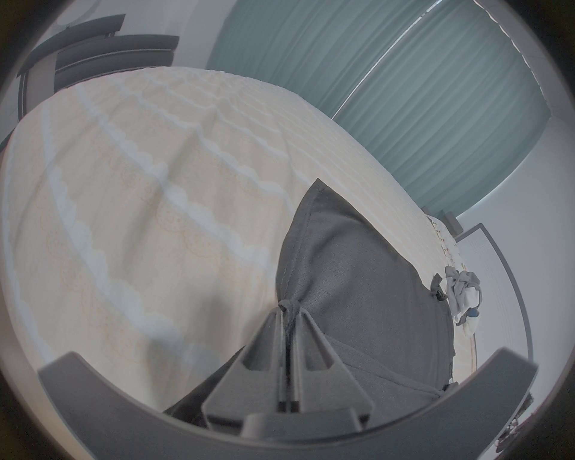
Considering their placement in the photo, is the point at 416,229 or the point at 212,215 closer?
the point at 212,215

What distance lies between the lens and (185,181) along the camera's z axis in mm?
116

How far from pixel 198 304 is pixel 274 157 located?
196mm

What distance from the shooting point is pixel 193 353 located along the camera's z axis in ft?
0.210

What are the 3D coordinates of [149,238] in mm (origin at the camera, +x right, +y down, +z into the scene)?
(-90, 6, 81)

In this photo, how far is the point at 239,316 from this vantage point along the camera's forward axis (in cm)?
8.9

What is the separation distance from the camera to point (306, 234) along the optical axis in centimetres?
15.0

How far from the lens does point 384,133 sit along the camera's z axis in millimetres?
1148

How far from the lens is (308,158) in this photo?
267 mm

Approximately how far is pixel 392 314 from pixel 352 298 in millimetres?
79

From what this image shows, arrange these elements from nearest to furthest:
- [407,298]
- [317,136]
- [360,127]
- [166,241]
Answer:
[166,241] → [407,298] → [317,136] → [360,127]

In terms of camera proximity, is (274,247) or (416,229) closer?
(274,247)

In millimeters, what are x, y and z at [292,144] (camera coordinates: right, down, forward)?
(11, -159, 267)

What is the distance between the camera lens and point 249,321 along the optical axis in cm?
9.1

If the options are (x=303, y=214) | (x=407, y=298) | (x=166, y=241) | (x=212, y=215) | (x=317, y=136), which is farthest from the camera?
(x=317, y=136)

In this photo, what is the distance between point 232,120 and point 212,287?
25.2 cm

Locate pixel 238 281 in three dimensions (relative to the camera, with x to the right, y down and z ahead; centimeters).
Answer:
(-3.3, 3.5, 10.1)

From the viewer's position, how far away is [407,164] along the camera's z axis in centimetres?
122.2

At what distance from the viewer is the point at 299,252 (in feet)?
0.439

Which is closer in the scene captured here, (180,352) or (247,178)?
(180,352)

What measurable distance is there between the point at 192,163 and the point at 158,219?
6.9 centimetres

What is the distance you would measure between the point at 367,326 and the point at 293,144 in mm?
299
